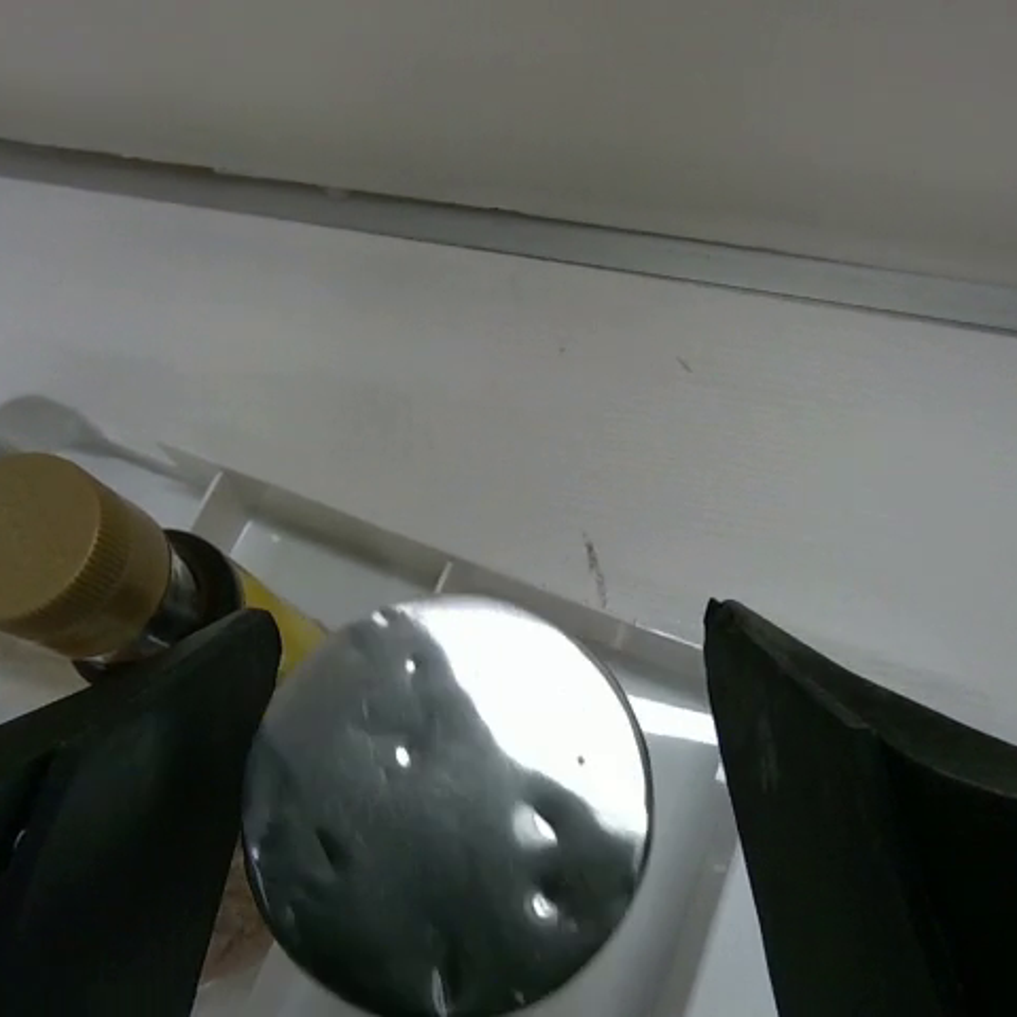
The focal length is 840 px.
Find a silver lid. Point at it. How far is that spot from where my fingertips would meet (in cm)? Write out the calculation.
Where the fingertips would meet: pixel (489, 623), depth ≈ 14.9 cm
Silver lid: pixel (445, 806), depth ≈ 10.9 cm
Ahead = object depth - fingertip depth = 10.9 - 14.9 = -4.0 cm
Right of the fingertips ≈ -0.4 cm
Down from the fingertips ≈ 1.9 cm
Total distance = √(ahead² + right² + down²) = √((-4.0)² + (-0.4)² + 1.9²) = 4.4 cm
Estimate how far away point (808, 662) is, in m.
0.109
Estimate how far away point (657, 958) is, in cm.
23.0
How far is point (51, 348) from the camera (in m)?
0.318
